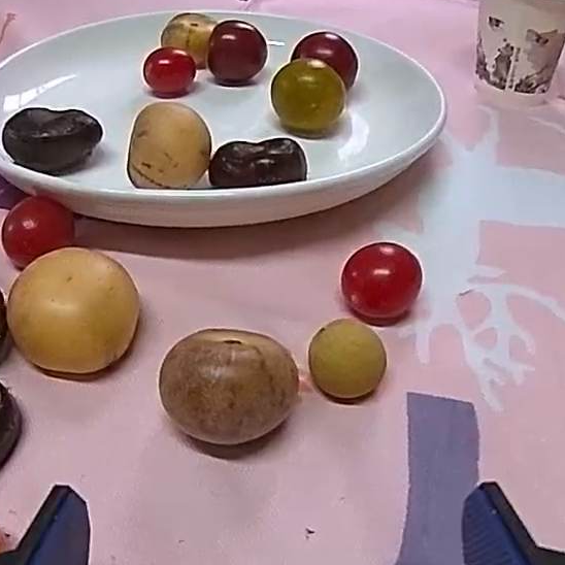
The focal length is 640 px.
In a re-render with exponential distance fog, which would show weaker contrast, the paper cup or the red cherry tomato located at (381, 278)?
the paper cup

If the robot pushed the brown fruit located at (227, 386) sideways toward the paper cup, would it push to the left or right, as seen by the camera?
right

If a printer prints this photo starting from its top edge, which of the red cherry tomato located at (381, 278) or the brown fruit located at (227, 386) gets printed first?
the red cherry tomato

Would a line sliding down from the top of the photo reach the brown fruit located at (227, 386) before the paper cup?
no

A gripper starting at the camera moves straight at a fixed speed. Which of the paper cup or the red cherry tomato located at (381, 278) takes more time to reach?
the paper cup

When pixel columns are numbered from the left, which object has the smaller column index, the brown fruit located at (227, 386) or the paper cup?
the brown fruit

